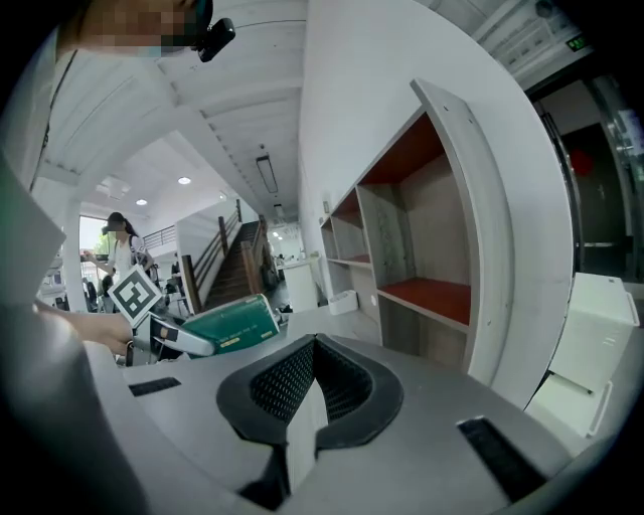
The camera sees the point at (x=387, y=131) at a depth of 343 mm.
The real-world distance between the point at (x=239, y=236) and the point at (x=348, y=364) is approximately 5166 mm.
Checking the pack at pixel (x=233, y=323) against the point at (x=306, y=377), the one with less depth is the point at (x=306, y=377).
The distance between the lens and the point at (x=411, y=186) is 337 mm.
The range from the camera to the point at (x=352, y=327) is 703 mm.
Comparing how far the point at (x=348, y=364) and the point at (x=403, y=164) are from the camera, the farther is the point at (x=403, y=164).
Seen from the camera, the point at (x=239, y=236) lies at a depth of 4481 mm.
